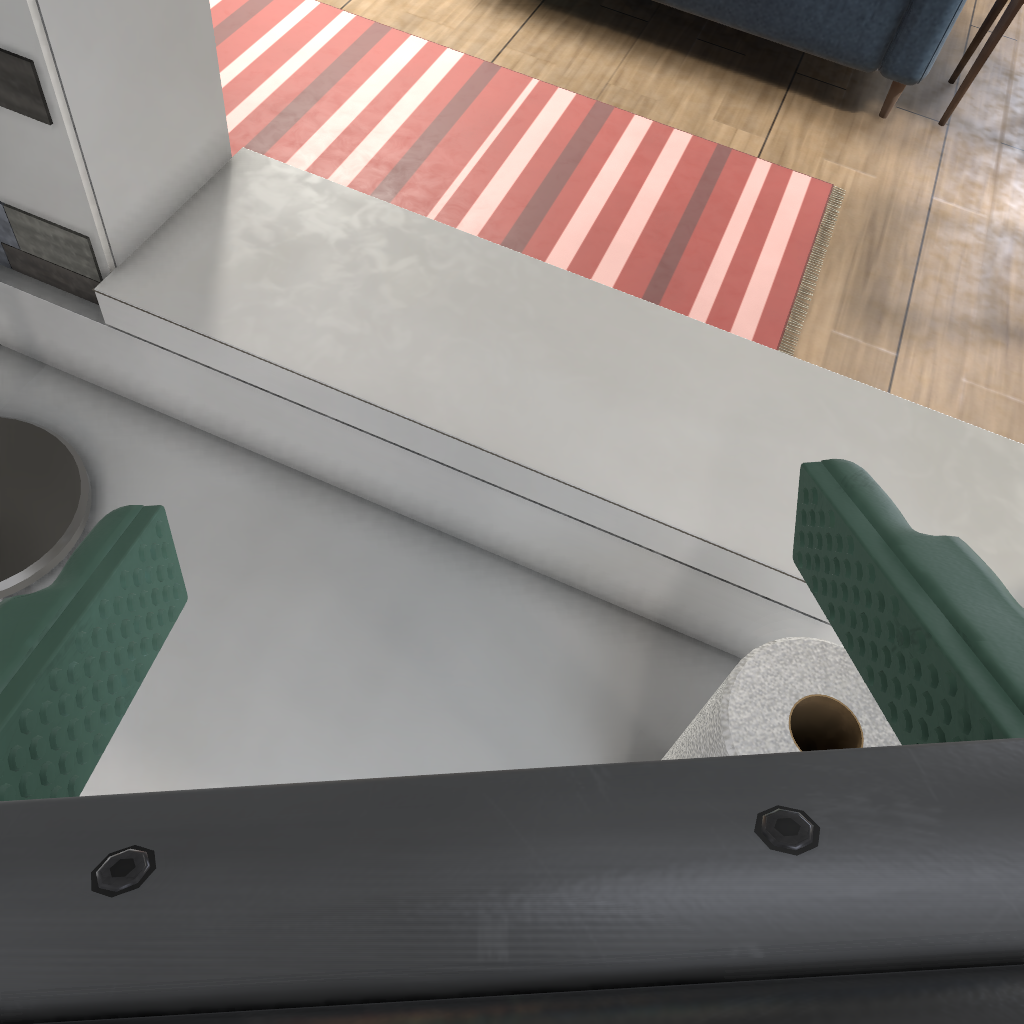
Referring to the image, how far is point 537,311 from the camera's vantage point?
79.7 cm

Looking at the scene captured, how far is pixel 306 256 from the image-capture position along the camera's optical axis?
0.80 meters

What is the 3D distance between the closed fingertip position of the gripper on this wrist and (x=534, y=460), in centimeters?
54.3

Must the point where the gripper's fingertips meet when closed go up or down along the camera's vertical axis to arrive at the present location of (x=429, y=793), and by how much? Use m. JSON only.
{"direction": "down", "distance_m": 0.019}

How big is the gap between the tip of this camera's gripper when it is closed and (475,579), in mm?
645

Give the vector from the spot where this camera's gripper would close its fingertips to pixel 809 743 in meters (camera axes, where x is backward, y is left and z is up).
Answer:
(-0.359, -0.175, -0.129)

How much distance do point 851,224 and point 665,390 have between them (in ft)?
7.34

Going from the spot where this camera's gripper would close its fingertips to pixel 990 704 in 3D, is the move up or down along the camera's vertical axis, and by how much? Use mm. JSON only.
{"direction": "down", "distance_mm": 17}

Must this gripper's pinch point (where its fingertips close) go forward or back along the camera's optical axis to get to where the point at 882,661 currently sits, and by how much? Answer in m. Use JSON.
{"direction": "back", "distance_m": 0.038}

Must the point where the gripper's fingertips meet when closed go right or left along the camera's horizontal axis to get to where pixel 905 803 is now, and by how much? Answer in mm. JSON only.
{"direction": "right", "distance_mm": 35}

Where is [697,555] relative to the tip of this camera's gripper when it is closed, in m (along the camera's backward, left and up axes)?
(-0.539, -0.148, -0.030)

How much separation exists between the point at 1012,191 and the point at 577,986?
340.6 cm

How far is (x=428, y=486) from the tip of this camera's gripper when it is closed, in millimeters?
621

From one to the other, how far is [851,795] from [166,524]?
0.414ft

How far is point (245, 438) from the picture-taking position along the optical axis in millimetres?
838

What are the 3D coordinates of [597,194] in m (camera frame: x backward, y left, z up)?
(-2.600, -0.244, 0.906)

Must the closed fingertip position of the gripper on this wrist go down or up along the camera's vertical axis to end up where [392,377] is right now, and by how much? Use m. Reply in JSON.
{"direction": "up", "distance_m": 0.112}

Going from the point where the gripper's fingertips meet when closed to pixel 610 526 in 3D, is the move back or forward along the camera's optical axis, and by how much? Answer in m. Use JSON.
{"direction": "forward", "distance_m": 0.554}

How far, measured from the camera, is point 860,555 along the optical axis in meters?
0.13

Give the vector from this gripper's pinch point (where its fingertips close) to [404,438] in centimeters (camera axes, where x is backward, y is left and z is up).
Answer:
(-57.2, 8.2, 6.3)
